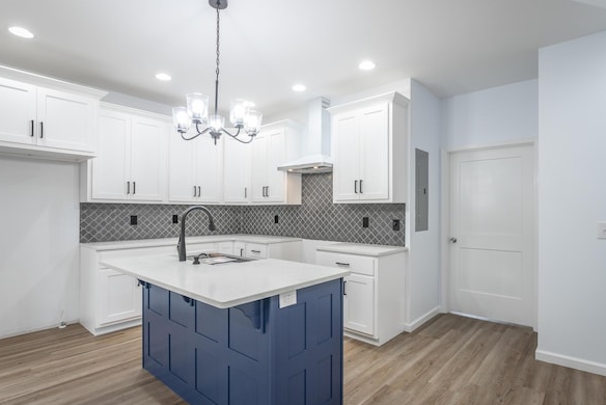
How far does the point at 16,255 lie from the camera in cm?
349

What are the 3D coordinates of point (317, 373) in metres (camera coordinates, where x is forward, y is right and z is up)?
(2.00, 0.09, -1.03)

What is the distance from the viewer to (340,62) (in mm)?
3251

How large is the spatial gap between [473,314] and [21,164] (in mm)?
5358

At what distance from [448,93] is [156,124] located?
3.61 metres

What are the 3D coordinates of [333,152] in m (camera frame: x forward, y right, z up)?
(3.89, 0.36, 0.58)

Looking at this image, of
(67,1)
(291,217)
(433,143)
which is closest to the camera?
(67,1)

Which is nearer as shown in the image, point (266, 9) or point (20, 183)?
point (266, 9)

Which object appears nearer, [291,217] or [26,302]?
[26,302]

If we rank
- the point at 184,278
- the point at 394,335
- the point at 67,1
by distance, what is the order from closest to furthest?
the point at 184,278 < the point at 67,1 < the point at 394,335

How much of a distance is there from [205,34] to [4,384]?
3.10 metres

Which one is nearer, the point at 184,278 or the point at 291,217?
the point at 184,278

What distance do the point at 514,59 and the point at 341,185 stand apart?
2026mm

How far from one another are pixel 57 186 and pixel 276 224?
2751 mm

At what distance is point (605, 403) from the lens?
7.35ft

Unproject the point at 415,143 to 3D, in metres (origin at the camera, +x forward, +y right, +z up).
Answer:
(3.74, 1.26, 0.65)

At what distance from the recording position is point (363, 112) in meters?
3.63

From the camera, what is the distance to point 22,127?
304 cm

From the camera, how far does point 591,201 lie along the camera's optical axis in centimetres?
267

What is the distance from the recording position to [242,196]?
4984 millimetres

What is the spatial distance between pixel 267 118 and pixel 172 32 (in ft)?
8.65

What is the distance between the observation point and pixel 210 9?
241 centimetres

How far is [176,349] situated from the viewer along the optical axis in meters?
2.39
